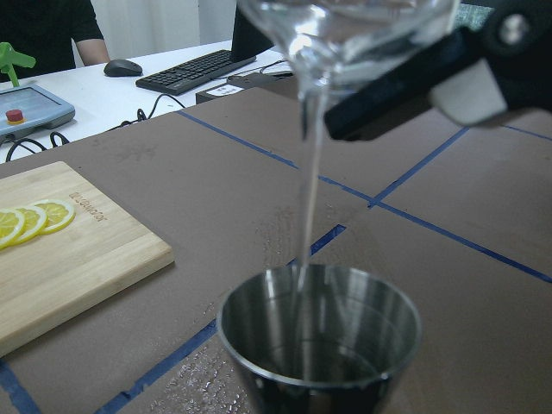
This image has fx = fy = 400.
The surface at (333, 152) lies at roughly 605 millimetres from the camera.
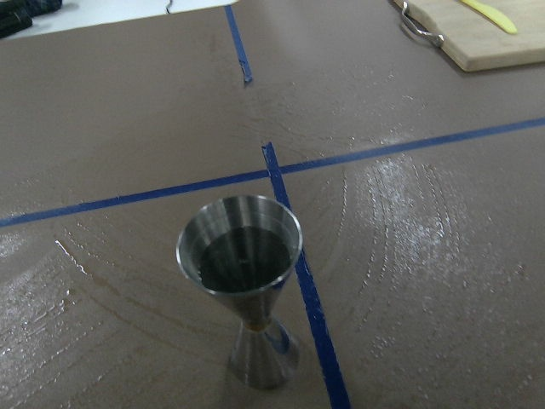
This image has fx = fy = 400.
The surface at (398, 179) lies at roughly 327 millimetres from the camera.
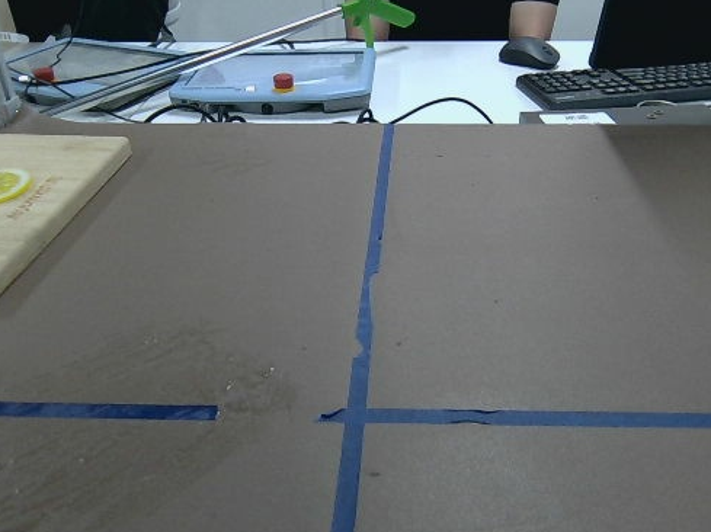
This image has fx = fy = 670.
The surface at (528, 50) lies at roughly 1144 millimetres from the camera.
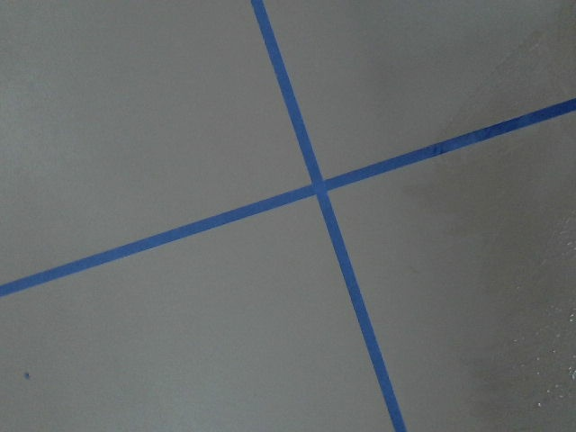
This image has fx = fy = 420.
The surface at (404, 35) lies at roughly 354 millimetres from the camera.
